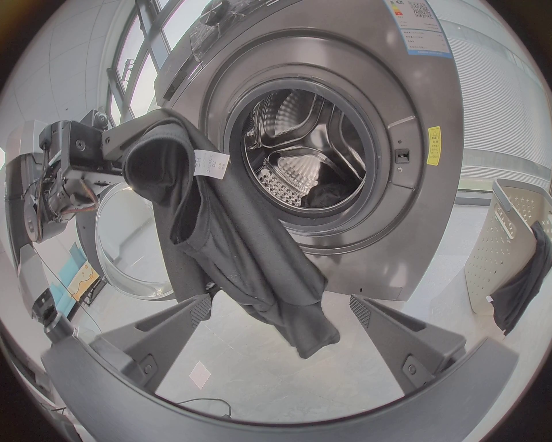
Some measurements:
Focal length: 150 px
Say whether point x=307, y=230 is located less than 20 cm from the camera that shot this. no
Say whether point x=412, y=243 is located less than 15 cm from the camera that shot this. no
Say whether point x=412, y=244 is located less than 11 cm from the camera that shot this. no
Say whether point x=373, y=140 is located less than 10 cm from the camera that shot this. no
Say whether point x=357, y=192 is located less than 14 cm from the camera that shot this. no
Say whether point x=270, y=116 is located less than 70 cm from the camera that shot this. yes
